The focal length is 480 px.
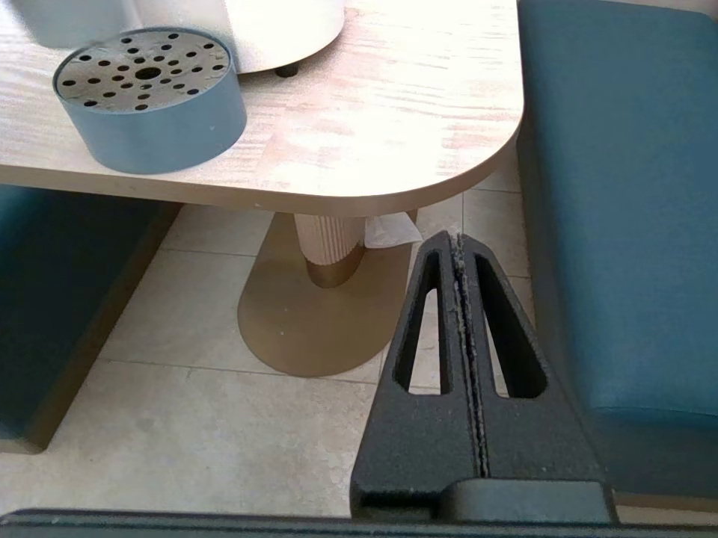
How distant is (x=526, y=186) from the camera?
105.2cm

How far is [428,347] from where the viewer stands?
1101 millimetres

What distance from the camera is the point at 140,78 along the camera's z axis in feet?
1.159

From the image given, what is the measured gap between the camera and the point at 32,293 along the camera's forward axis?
882 mm

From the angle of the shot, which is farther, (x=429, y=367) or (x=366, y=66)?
(x=429, y=367)

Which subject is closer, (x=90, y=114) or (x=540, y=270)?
(x=90, y=114)

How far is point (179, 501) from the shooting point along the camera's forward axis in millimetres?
916

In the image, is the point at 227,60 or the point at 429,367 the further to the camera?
the point at 429,367

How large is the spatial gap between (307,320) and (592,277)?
0.682 meters

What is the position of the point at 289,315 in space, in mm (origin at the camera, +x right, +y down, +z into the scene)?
(-163, 110, 1164)

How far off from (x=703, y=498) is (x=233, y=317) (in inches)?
38.78

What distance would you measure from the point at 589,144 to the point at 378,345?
1.979 feet

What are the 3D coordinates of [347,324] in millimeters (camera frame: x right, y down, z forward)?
(-26, 130, 1136)

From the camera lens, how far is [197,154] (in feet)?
1.175

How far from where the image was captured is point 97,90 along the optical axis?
33.8cm

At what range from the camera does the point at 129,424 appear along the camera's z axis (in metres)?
1.014

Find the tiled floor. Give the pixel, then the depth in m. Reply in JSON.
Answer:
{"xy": [182, 329], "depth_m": 1.149}

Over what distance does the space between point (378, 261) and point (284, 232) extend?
0.277m
